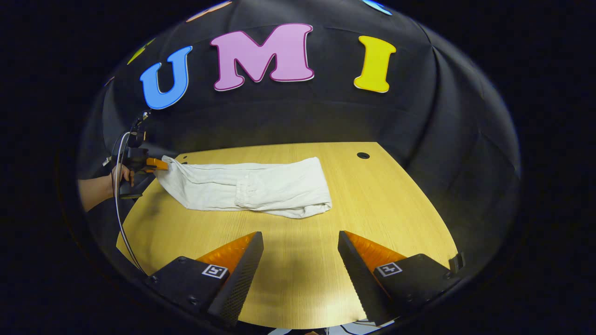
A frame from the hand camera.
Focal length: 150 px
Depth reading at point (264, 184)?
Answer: 41cm, roughly.
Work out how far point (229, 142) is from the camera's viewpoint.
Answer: 67cm from the camera.
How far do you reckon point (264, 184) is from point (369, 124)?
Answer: approx 56cm
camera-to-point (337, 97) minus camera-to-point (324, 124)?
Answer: -11cm.
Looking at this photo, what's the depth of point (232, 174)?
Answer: Maybe 49cm.
